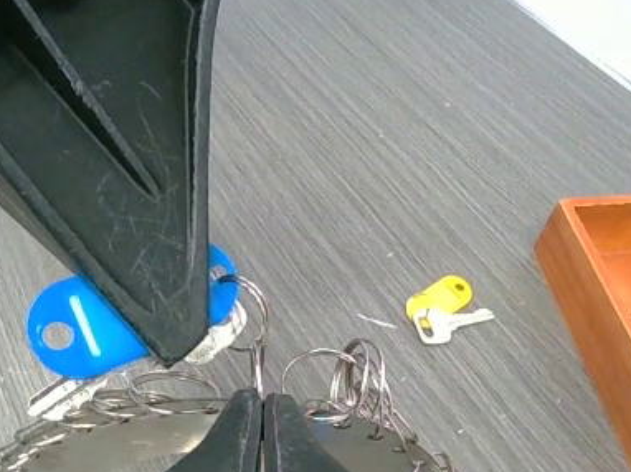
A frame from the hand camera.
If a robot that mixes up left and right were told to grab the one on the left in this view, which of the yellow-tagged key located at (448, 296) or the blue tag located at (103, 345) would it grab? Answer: the yellow-tagged key
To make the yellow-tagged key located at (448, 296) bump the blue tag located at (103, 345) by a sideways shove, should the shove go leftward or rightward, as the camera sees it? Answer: leftward
